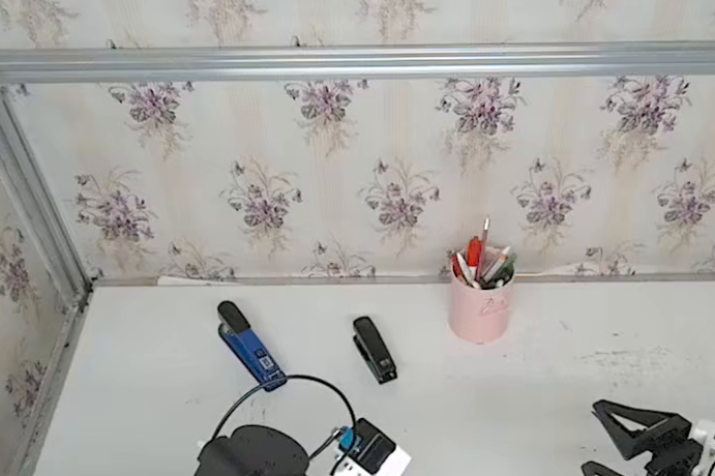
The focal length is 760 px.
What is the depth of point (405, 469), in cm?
59.6
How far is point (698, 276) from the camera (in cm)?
127.4
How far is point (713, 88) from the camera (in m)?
1.034
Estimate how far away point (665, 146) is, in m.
1.098
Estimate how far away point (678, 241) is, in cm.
123.1
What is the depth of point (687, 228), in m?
1.211
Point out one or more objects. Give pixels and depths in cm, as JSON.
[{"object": "pink pen cup", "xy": [480, 300], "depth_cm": 108.5}, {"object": "blue black stapler", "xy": [246, 345], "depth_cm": 110.1}, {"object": "red pen in cup", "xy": [475, 245], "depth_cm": 109.1}]
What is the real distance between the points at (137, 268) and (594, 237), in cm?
75.2
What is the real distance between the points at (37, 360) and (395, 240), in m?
0.580
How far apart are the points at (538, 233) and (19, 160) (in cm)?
77.1
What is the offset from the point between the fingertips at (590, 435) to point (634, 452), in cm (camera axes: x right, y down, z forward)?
1.9, 0.6, -8.9
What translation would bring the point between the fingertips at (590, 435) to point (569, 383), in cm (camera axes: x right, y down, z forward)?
5.4, -3.7, 36.1
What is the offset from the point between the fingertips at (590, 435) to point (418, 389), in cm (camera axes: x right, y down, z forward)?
-17.0, -2.8, 35.7
